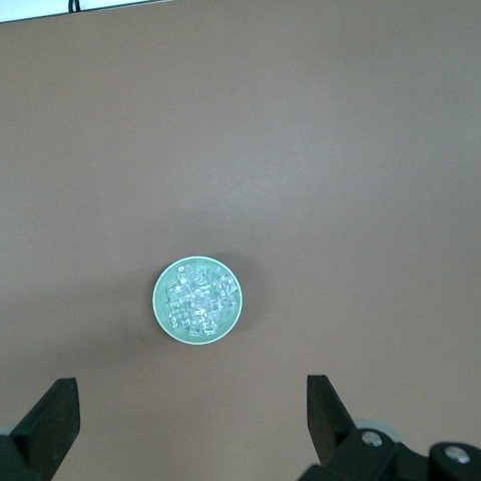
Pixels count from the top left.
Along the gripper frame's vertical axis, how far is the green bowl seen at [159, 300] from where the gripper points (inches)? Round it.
down 3 in
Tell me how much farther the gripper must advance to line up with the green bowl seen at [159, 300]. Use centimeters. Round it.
approx. 43 cm
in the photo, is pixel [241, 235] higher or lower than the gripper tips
higher
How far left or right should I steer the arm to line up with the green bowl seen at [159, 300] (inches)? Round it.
left 3 in
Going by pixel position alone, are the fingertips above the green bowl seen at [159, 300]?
no
